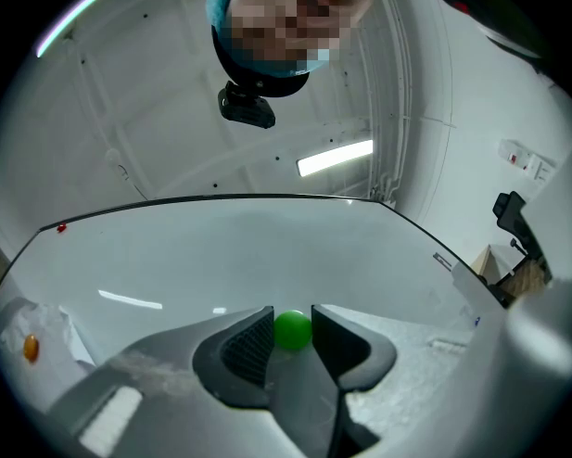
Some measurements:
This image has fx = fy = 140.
Camera distance of the magnet near (292, 329) in metres?
Answer:
Around 0.10 meters.
distance camera point (186, 155)
Measure in metres.
Answer:
Around 1.61 meters.
Looking at this photo, would you say point (396, 163) is nearer to the camera than point (338, 312)? Return a boolean.
Answer:
False
Measure the magnet near (292, 329) to point (407, 182), straight line. Measure in metres.
Answer:
Around 3.56 meters.
Compute the norm of the vector from point (186, 155) to point (396, 163). Measure in metres.
Answer:
Around 3.33 meters.
How far back from the lens is point (208, 186) in metres?
Answer:
Around 1.95 meters.
Which sits further from the lens, point (407, 182) or point (235, 107)?
Answer:
Point (407, 182).
Where along the depth axis is point (267, 131), counting from the camera in metres?
Answer:
Around 1.82 meters.
